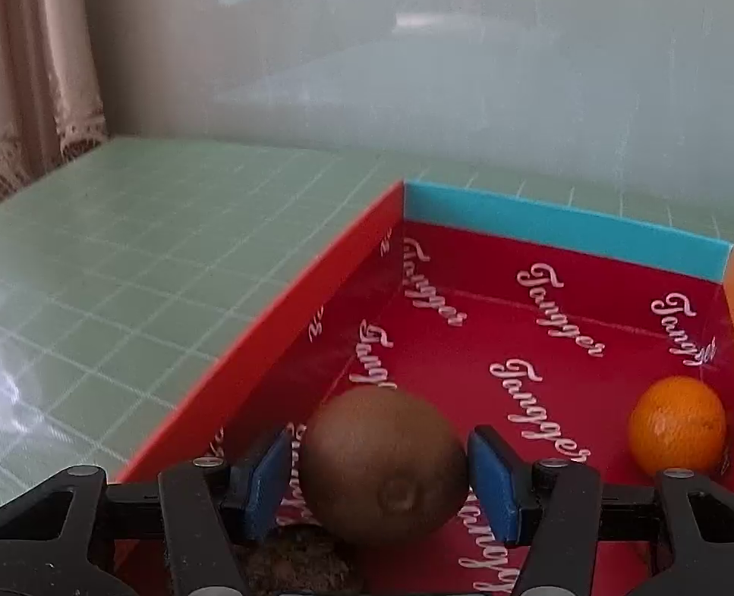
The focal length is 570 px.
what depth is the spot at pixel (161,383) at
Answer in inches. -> That's 9.4 in.
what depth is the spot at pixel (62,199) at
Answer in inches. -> That's 16.5 in.
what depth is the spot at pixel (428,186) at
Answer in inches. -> That's 10.6 in.
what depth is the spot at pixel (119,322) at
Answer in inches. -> That's 10.9 in.
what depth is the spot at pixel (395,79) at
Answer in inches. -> That's 18.0 in.
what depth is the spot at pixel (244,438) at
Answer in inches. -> That's 7.0 in.
